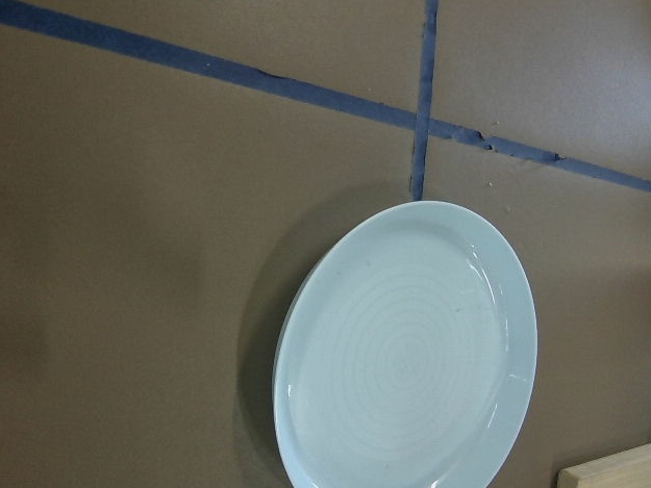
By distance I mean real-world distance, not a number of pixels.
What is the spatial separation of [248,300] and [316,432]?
0.264 feet

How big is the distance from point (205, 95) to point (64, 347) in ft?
0.40

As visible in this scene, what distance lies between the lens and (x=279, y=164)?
0.24 metres

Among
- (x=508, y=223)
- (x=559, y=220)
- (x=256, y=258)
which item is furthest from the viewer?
(x=559, y=220)

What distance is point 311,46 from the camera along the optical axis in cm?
24.4

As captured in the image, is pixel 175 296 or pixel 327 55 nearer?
pixel 175 296

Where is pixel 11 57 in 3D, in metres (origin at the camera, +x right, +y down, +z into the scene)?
(-0.117, -0.069, 0.179)

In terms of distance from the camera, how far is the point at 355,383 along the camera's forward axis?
10.38 inches

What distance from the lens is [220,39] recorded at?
220mm

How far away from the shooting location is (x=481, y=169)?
0.31 meters

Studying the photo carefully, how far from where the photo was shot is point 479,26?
305 millimetres

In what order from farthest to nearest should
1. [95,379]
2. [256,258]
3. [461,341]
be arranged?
[461,341], [256,258], [95,379]

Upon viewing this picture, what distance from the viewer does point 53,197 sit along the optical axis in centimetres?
18.9

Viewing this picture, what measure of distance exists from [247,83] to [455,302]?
0.18m

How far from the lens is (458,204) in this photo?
302mm

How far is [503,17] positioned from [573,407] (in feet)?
0.96

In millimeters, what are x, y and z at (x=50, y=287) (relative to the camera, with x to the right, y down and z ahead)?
(-108, 17, 189)

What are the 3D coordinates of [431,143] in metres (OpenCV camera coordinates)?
(0.063, -0.060, 0.288)

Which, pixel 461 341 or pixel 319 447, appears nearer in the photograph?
pixel 319 447

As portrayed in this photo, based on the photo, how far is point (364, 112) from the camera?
0.26 metres

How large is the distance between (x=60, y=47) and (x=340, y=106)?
5.08 inches

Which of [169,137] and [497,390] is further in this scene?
[497,390]

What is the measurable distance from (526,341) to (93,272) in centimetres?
26.4
